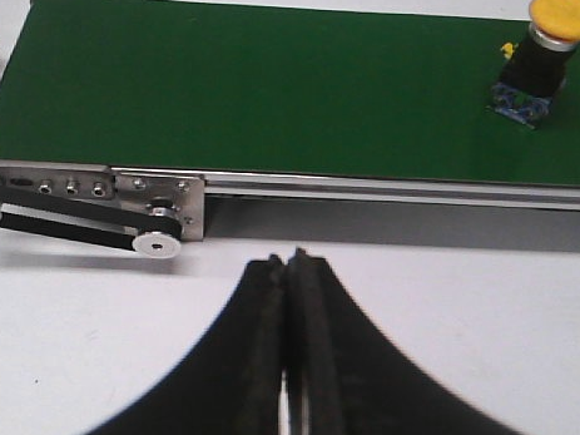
Please tell me the depth of the spot at (264,193) as seen from the camera. Use centimetres. Number only.
Answer: 36
Need depth of the spot at (541,370) from the camera. Use centimetres. Number only.
Answer: 37
What distance separates the spot at (168,280) from the camera? Use centimetres. Number only.
Answer: 38
What is the distance between the camera and the spot at (283,142)? Use centimetres. Number only.
Answer: 36
What's the camera depth reading for the spot at (92,226)? Use centimetres. Number only.
Answer: 36
How distant is the spot at (541,370) from the spot at (279,142)? Use centimetres. Number only.
Answer: 20
If I'm looking through this camera, how far away is the spot at (217,99)? Use centimetres. Number only.
Answer: 37
What depth would a depth sensor at the camera report for the spot at (279,142)? Use centimetres. Number only.
Answer: 36
